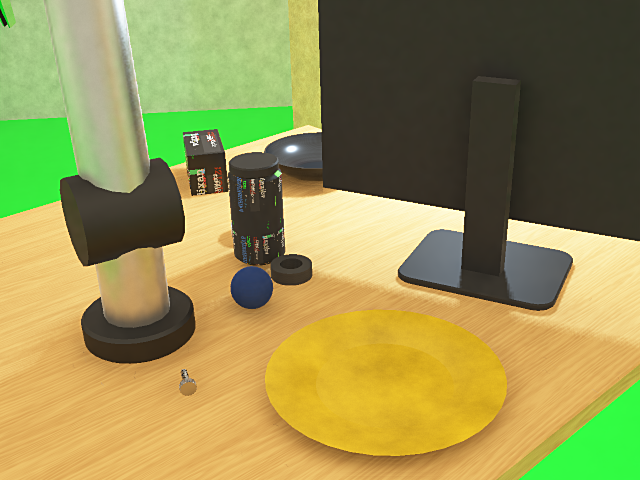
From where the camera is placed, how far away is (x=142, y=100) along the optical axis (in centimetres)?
427.6

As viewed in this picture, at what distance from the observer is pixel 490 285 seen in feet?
3.491

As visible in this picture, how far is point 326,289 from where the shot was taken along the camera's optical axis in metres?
1.086

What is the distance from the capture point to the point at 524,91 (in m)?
0.989

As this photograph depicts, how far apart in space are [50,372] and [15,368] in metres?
0.046

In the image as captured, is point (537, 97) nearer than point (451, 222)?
Yes

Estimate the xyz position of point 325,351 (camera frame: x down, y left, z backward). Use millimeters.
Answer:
(134, -7, -940)

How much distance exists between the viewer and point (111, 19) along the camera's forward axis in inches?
32.23

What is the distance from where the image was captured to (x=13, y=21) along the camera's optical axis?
1.266 meters

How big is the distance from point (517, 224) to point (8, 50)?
3.582m

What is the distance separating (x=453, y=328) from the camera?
960 mm

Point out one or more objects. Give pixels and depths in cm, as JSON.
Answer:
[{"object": "ball", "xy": [251, 287], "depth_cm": 101.1}, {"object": "jar", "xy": [256, 207], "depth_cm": 110.5}]

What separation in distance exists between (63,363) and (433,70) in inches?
23.52

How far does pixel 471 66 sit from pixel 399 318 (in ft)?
1.103

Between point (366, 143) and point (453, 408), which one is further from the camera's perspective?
point (366, 143)

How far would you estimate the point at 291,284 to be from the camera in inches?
43.20

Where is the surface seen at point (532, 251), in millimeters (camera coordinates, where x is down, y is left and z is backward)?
(17, -312, -1149)

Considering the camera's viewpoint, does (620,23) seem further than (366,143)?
No
